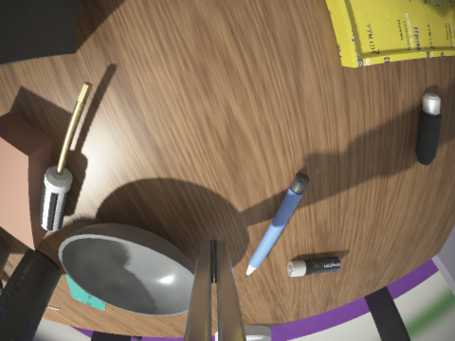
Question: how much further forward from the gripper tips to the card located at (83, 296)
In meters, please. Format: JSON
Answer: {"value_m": 0.02}

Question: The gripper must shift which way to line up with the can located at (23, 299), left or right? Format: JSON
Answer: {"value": "left"}

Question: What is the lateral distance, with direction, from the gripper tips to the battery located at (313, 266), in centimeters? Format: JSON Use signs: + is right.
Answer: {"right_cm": 9}

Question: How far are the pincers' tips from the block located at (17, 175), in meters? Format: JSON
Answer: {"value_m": 0.14}

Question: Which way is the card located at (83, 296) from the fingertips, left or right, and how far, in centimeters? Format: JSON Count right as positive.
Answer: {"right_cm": -18}

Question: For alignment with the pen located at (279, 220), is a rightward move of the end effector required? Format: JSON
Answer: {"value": true}

